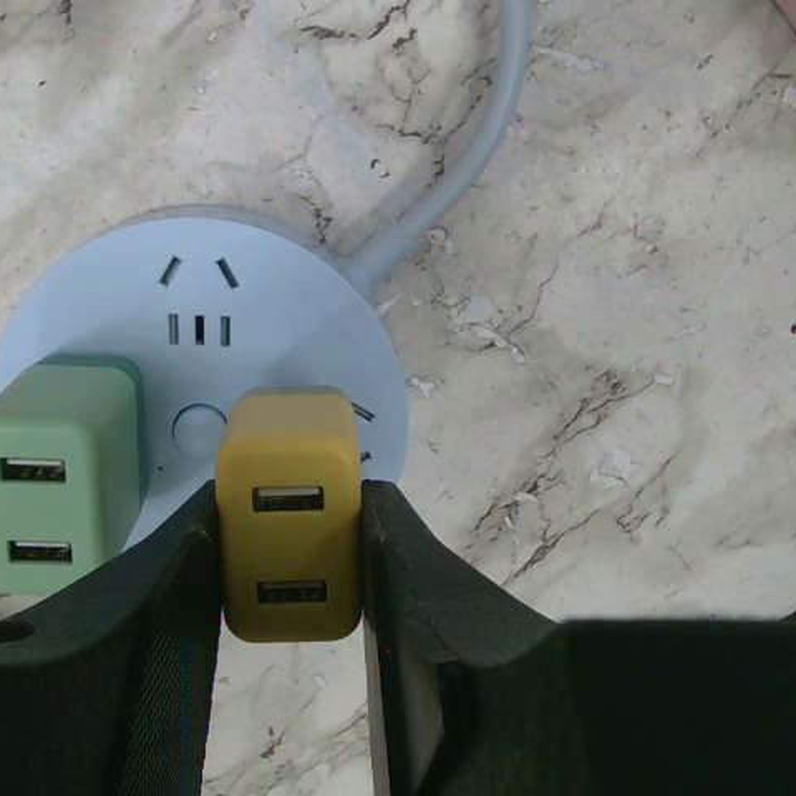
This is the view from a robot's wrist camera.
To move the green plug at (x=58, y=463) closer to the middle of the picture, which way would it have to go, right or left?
right
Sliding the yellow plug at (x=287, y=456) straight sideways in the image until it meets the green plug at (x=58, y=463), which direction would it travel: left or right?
left
